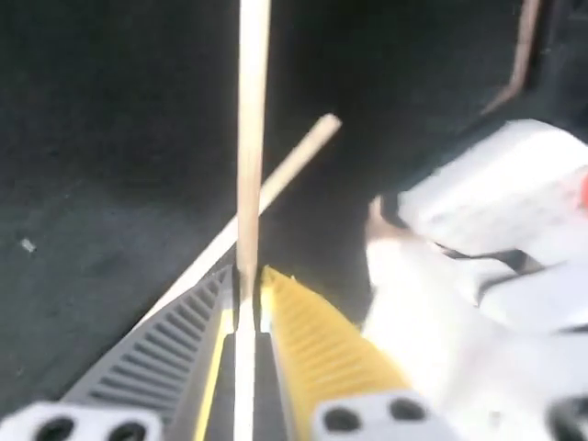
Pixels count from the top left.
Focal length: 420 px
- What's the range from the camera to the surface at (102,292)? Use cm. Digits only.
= 16.5
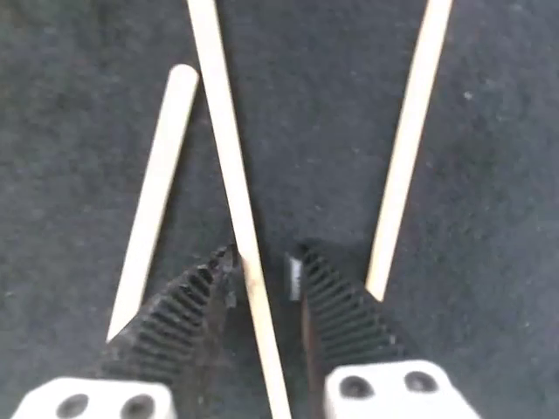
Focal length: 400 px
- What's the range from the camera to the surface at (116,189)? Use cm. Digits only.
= 10.8
